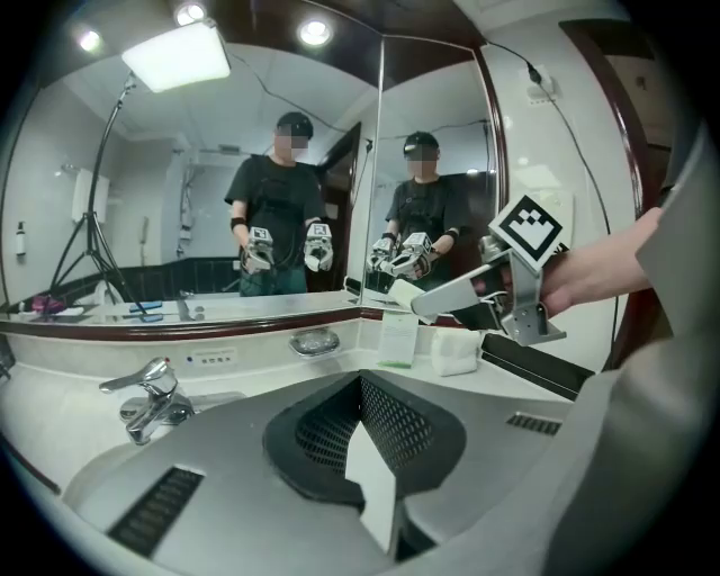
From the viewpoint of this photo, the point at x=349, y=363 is 42 cm away.
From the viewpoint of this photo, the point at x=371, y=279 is 45 cm away.
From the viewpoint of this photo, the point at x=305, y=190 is 87 cm away.
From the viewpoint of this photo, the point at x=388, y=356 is 42 cm away.
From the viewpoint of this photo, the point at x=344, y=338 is 45 cm away.
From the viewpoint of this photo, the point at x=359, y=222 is 95 cm away.
